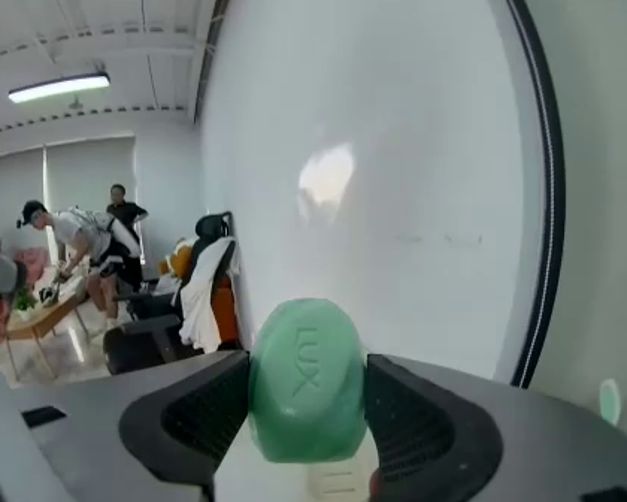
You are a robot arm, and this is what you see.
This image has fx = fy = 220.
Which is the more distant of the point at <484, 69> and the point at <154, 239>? the point at <154, 239>
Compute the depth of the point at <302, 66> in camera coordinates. 41.9 cm
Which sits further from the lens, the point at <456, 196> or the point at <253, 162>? the point at <253, 162>
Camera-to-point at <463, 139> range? 19.1 cm
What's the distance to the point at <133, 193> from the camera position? 300.3 cm
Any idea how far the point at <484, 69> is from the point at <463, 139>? 7.4 cm
